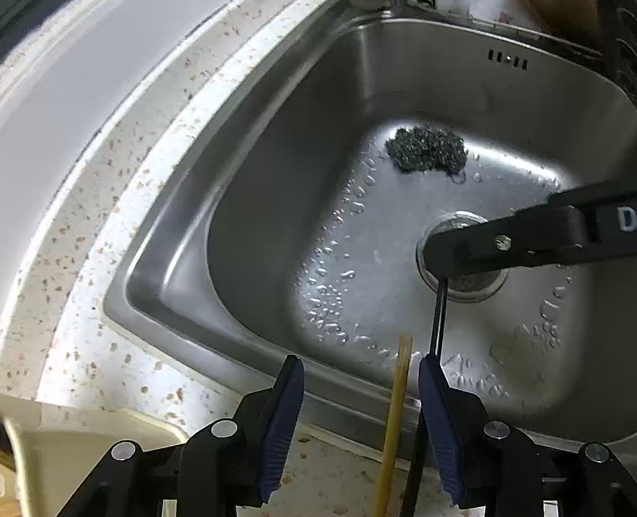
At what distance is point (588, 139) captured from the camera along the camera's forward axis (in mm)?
299

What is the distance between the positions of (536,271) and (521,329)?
0.07 meters

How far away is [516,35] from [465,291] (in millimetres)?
302

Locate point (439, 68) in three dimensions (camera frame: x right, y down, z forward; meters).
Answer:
(0.137, -0.231, 0.349)

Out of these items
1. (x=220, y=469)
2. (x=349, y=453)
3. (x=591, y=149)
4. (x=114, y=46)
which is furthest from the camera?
(x=591, y=149)

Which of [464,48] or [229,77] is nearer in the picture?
[229,77]

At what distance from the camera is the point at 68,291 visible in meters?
0.21

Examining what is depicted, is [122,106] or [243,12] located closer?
[122,106]

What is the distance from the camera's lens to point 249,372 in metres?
0.16

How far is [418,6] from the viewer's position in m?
0.32

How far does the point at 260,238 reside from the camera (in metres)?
0.29

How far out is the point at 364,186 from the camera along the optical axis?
42.5 cm

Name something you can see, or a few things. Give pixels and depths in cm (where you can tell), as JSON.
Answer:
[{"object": "pale bamboo chopstick", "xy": [391, 459], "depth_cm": 12.2}, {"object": "stainless steel sink", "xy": [274, 107], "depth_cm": 26.8}, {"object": "dark steel-wool scrubber", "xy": [426, 147], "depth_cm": 41.0}, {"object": "thin black chopstick", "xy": [439, 322]}]

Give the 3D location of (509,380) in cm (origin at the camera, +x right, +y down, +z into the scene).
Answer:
(19.6, 12.5, 30.0)

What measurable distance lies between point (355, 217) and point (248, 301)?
209mm

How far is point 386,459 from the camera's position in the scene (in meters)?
0.12

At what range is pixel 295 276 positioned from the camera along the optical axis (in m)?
0.37

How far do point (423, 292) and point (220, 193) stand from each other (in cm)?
23.9
